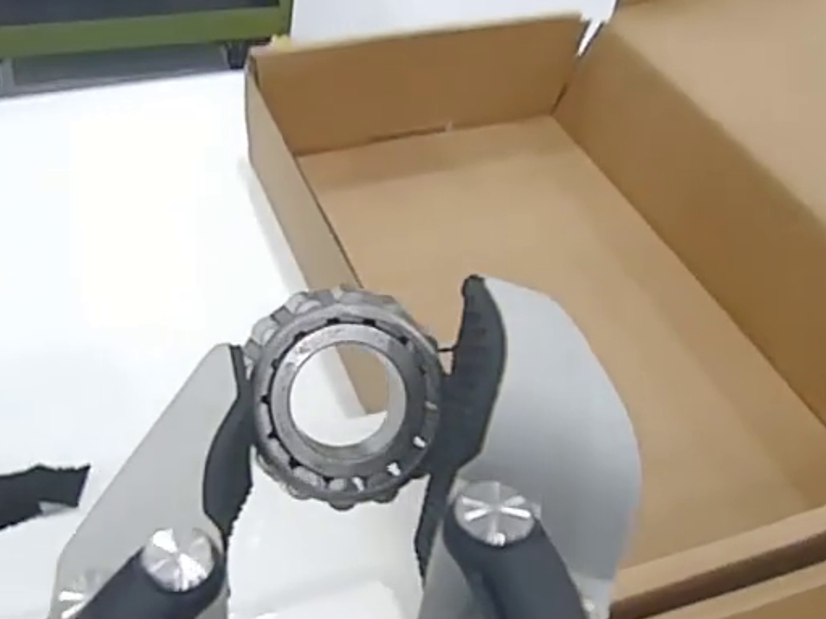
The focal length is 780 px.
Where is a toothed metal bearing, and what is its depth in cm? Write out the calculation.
Location: (344, 476)
Endpoints: (336, 289), (359, 504)
Apparent span = √((359 - 336)² + (504 - 289)²) = 216 px
Real span ≈ 3.5 cm
Distance from the camera = focal length × real span / apparent span = 780 × 3.5 / 216 = 12.6 cm
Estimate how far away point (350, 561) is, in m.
0.30
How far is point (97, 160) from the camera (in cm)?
44.8
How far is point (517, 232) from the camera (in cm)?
41.7
